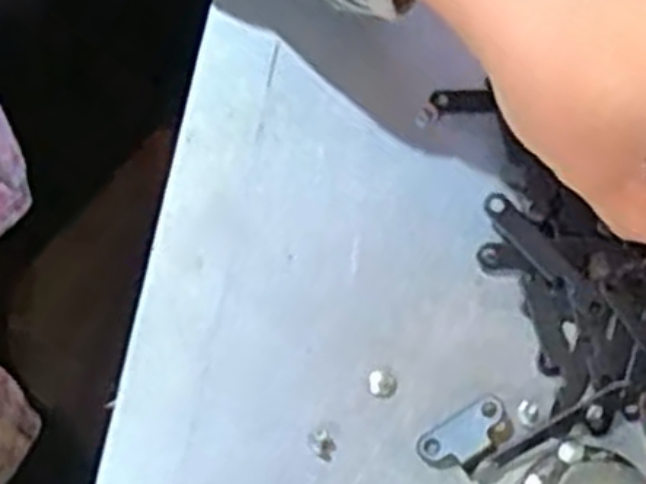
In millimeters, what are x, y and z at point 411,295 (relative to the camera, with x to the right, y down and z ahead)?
(29, 17, 332)

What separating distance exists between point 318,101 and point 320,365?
0.289 ft

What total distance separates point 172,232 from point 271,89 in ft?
0.192

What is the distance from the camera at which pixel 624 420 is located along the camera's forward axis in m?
0.323

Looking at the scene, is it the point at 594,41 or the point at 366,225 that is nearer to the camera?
the point at 594,41

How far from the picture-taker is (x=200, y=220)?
13.21 inches

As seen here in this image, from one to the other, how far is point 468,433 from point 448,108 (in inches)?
4.24

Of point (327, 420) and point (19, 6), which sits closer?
point (327, 420)

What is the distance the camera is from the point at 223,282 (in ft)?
1.088

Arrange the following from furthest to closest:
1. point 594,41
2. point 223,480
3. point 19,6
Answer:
point 19,6 > point 223,480 > point 594,41

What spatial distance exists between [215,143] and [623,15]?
14.2 cm

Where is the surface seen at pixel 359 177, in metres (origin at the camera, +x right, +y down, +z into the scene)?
(0.012, -0.021, 0.341)

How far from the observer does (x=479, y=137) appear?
1.128 feet

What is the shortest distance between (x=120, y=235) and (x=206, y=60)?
12.18 inches

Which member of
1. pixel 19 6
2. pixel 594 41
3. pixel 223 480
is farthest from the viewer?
pixel 19 6

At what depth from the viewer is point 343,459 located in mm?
317

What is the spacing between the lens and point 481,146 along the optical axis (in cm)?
34.3

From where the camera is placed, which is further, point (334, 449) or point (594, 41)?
point (334, 449)

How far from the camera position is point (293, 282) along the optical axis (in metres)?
0.333

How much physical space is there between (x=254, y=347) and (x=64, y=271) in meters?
0.330

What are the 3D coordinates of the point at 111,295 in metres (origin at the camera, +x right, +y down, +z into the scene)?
(-0.129, 0.033, 0.631)

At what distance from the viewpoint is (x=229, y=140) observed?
13.46 inches

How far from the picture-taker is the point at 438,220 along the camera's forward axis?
0.337 meters
